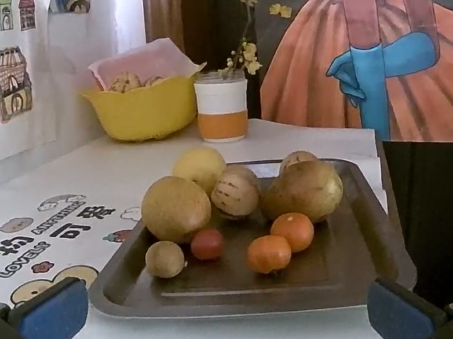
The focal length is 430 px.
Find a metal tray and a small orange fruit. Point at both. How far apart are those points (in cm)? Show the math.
Metal tray: pixel (355, 249), depth: about 30.5 cm
Small orange fruit: pixel (295, 226), depth: about 30.6 cm
Offset across the image: about 4.9 cm
Depth offset = 30.6 - 30.5 = 0.1 cm
Distance = sqrt(offset across the image^2 + depth offset^2) = sqrt(4.9^2 + 0.1^2) = 4.9 cm
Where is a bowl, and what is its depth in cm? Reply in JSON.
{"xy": [156, 111], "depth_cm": 66.0}
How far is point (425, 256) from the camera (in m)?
1.004
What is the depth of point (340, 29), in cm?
90.0
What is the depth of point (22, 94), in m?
0.565
